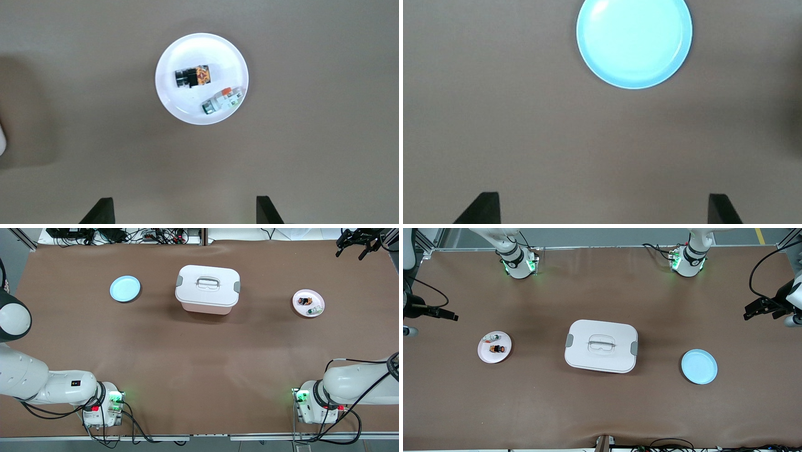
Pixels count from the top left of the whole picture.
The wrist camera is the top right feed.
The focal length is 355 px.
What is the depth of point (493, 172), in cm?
63.4
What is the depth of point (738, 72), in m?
0.59
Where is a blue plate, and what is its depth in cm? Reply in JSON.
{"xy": [634, 31], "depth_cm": 57.9}
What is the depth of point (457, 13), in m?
0.59
